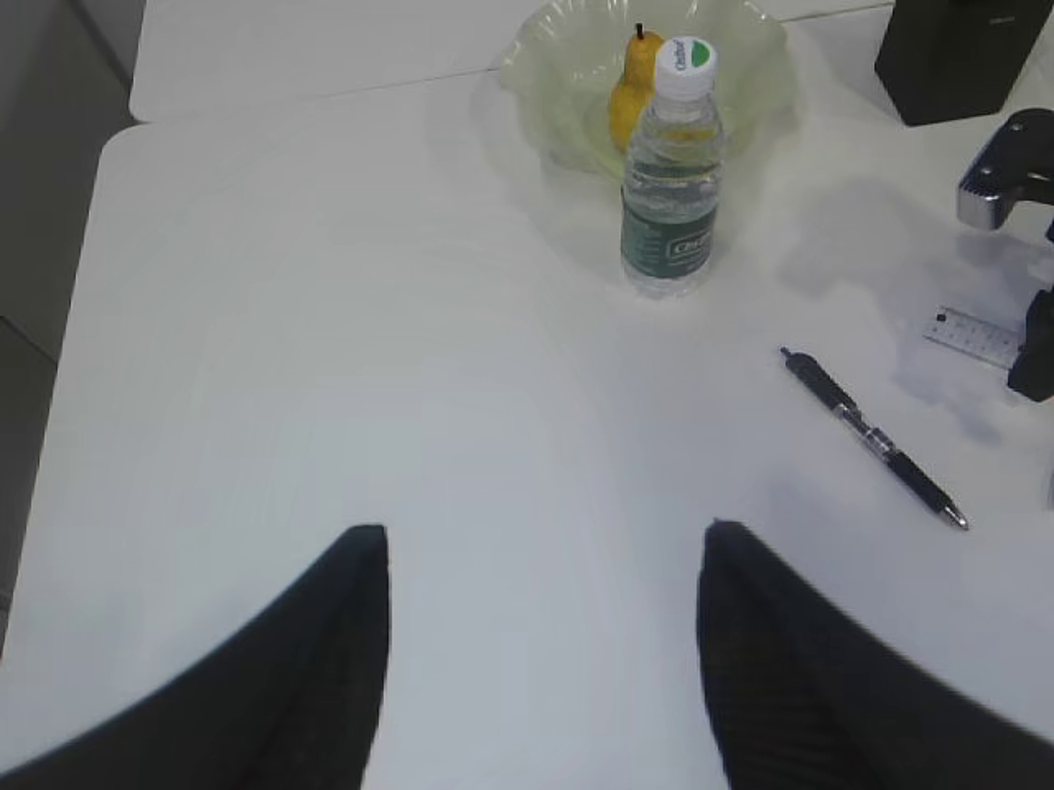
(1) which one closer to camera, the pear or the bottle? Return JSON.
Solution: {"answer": "bottle"}
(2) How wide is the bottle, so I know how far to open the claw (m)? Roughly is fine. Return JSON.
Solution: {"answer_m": 0.05}
